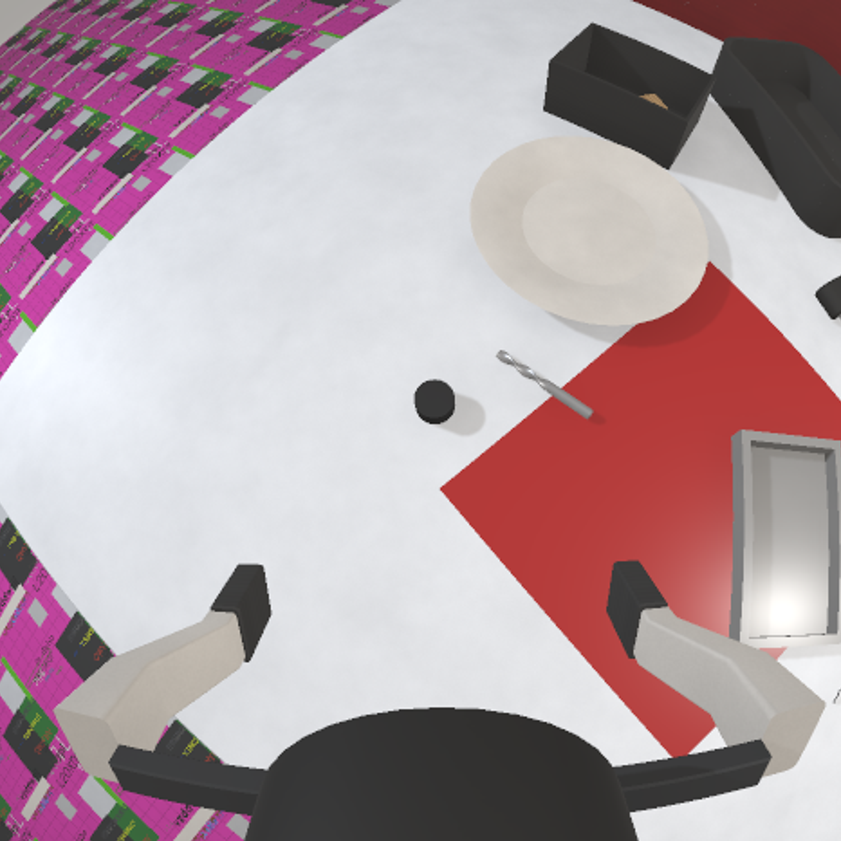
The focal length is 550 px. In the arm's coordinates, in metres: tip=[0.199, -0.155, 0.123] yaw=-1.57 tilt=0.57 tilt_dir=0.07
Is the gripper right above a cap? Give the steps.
Cap: at (434, 401)
Going straight down, the gripper lands at: (453, 595)
Gap right in the image ~ -0.011 m
Gap up in the image ~ 0.132 m
Image right, in the arm's axes = (cos(yaw), sin(yaw)) = (cos(-1.57), sin(-1.57)) = (0.001, -1.000)
Image up, in the arm's axes = (-sin(yaw), cos(yaw)) = (1.000, 0.001)
Move = gap right * image right + gap up * image up = -0.011 * (0.001, -1.000) + 0.132 * (1.000, 0.001) = (0.132, 0.011) m
Target = tip + move = (0.199, -0.155) + (0.132, 0.011) = (0.331, -0.144) m
Distance to move = sqrt(0.132**2 + 0.011**2) = 0.132 m
Lined up (within 0.02 m)? 0.132 >= 0.02, so no
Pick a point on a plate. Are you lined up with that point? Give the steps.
Plate: at (589, 230)
Going straight down, the gripper lands at: (453, 595)
Gap right in the image ~ 0.121 m
Gap up in the image ~ 0.288 m
Image right, in the arm's axes = (cos(yaw), sin(yaw)) = (cos(-1.57), sin(-1.57)) = (0.001, -1.000)
Image up, in the arm's axes = (-sin(yaw), cos(yaw)) = (1.000, 0.001)
Move = gap right * image right + gap up * image up = 0.121 * (0.001, -1.000) + 0.288 * (1.000, 0.001) = (0.288, -0.121) m
Target = tip + move = (0.199, -0.155) + (0.288, -0.121) = (0.487, -0.276) m
Distance to move = sqrt(0.288**2 + (-0.121)**2) = 0.312 m
Lined up (within 0.02 m)? 0.312 >= 0.02, so no
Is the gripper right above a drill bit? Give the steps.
Drill bit: at (547, 385)
Going straight down, the gripper lands at: (453, 595)
Gap right in the image ~ 0.071 m
Gap up in the image ~ 0.145 m
Image right, in the arm's axes = (cos(yaw), sin(yaw)) = (cos(-1.57), sin(-1.57)) = (0.001, -1.000)
Image up, in the arm's axes = (-sin(yaw), cos(yaw)) = (1.000, 0.001)
Move = gap right * image right + gap up * image up = 0.071 * (0.001, -1.000) + 0.145 * (1.000, 0.001) = (0.145, -0.071) m
Target = tip + move = (0.199, -0.155) + (0.145, -0.071) = (0.344, -0.226) m
Distance to move = sqrt(0.145**2 + (-0.071)**2) = 0.161 m
Lined up (within 0.02 m)? 0.161 >= 0.02, so no
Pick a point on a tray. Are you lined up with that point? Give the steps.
Tray: at (787, 540)
Going straight down, the gripper lands at: (453, 595)
Gap right in the image ~ 0.252 m
Gap up in the image ~ 0.022 m
Image right, in the arm's axes = (cos(yaw), sin(yaw)) = (cos(-1.57), sin(-1.57)) = (0.001, -1.000)
Image up, in the arm's axes = (-sin(yaw), cos(yaw)) = (1.000, 0.001)
Move = gap right * image right + gap up * image up = 0.252 * (0.001, -1.000) + 0.022 * (1.000, 0.001) = (0.022, -0.252) m
Target = tip + move = (0.199, -0.155) + (0.022, -0.252) = (0.221, -0.407) m
Distance to move = sqrt(0.022**2 + (-0.252)**2) = 0.253 m
Lined up (within 0.02 m)? 0.253 >= 0.02, so no
